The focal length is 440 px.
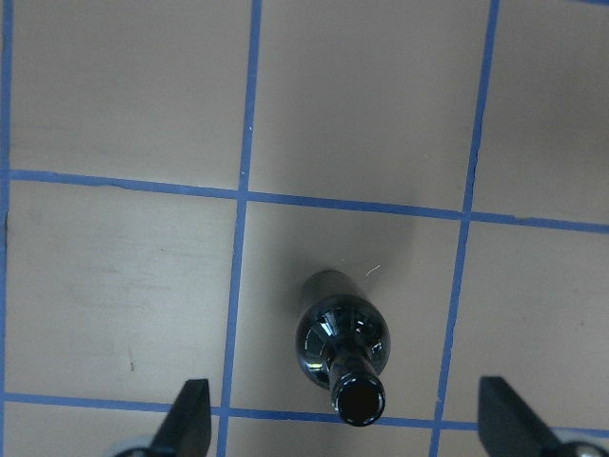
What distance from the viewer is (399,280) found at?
479 mm

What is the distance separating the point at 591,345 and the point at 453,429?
0.185 meters

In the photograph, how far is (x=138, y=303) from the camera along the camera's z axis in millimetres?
465

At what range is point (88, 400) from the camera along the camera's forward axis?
1.554ft

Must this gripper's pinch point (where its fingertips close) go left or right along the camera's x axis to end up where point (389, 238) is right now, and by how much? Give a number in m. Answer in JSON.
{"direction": "right", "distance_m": 0.075}

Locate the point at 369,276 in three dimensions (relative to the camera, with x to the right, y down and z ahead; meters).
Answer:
(0.066, 0.053, 0.477)

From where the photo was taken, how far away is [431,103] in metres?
0.461

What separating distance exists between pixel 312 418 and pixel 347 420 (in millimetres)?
250

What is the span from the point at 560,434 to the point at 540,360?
9.6 centimetres

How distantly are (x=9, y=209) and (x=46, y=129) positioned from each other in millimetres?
90

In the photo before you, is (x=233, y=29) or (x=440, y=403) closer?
(x=233, y=29)

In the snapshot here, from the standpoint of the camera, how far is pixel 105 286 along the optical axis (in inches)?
18.16

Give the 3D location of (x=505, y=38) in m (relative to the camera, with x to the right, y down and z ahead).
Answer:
(0.206, -0.197, 0.458)

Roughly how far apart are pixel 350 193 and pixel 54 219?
0.307m

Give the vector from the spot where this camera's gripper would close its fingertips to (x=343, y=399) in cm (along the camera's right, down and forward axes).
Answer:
(0.9, 4.3, 10.0)

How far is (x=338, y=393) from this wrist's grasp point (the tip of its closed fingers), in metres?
0.109

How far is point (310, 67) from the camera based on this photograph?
0.450 m

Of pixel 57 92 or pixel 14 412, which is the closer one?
pixel 57 92

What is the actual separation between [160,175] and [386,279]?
26.3 cm

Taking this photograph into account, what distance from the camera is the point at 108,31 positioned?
434 mm

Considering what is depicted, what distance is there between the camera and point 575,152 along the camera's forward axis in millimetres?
476

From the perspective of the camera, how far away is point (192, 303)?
46.9 centimetres

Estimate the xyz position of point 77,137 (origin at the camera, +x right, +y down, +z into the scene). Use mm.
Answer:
(-233, -91, 444)

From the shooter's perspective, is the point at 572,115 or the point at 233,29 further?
the point at 572,115

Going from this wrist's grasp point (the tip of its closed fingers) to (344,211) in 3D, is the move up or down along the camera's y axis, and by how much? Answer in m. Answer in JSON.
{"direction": "up", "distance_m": 0.075}
